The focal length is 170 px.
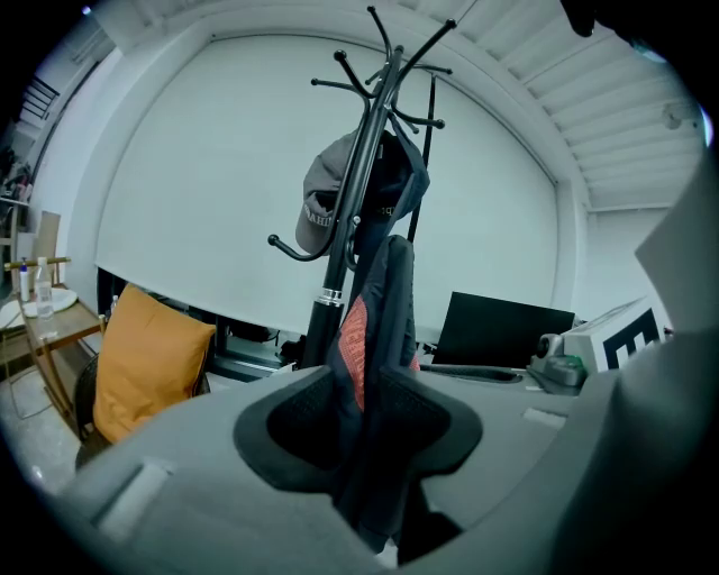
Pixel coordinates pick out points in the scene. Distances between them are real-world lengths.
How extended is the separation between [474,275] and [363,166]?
0.81m

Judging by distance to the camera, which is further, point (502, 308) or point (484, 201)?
point (484, 201)

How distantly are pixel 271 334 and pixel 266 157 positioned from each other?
121.2 centimetres

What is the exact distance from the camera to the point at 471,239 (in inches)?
29.78

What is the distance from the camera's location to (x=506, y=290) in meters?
0.86

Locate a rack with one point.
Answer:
(354, 192)

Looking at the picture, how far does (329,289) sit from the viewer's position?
25.4cm

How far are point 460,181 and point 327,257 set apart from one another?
77.9 cm

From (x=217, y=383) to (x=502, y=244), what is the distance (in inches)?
66.57

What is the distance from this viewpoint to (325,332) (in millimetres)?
255

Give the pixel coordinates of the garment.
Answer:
[382, 338]

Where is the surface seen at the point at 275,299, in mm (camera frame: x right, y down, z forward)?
(-309, 52, 584)

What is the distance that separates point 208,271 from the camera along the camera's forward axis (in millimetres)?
518

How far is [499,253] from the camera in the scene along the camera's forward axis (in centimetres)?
81.7

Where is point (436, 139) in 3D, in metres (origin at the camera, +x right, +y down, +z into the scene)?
(0.399, -0.760, 0.676)

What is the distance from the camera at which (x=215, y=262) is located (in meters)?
0.52

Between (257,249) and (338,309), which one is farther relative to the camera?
(257,249)

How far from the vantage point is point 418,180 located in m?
0.23

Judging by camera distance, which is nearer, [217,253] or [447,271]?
[217,253]
